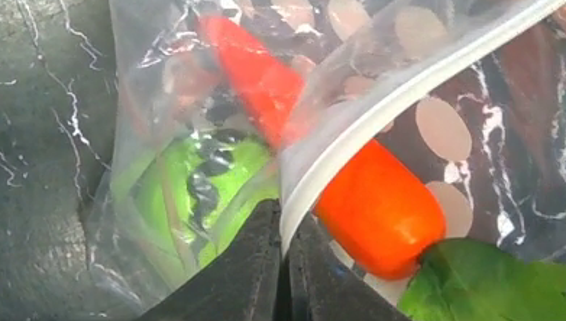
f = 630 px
The camera is separated from point x=316, y=288 by 9.3cm.
The z-distance from the camera to point x=20, y=110 is 31.0cm.
From the viewpoint of this photo, point x=26, y=57 is 30.9cm away.
Seen from the camera, point x=96, y=58 lies at a depth of 32.2cm.
